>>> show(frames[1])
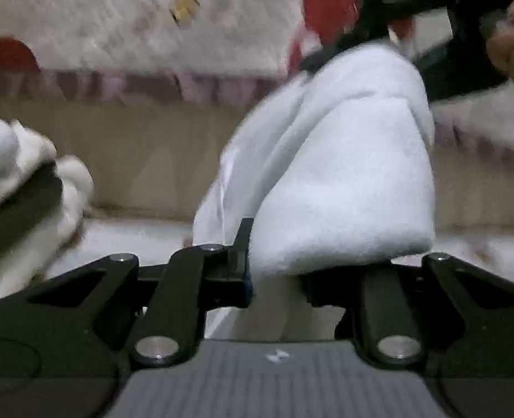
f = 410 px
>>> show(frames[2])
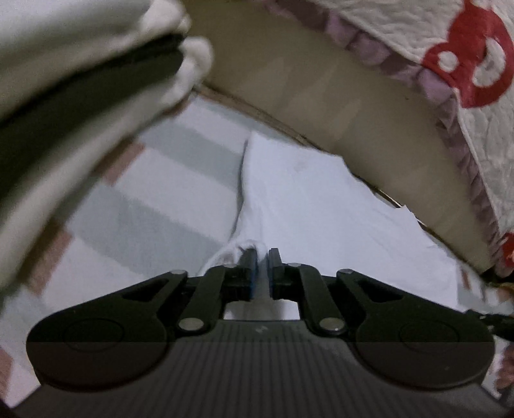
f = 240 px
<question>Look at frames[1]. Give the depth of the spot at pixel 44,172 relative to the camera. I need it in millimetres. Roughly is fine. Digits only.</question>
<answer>441</answer>
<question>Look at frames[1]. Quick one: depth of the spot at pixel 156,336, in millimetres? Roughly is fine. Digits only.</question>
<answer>70</answer>
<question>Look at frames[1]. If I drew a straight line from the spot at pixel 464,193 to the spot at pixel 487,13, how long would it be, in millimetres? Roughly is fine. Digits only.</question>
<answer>498</answer>
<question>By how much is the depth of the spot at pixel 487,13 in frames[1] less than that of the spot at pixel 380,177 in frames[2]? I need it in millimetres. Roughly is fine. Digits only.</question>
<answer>225</answer>
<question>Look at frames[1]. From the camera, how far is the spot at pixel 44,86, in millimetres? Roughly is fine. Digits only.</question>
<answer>532</answer>
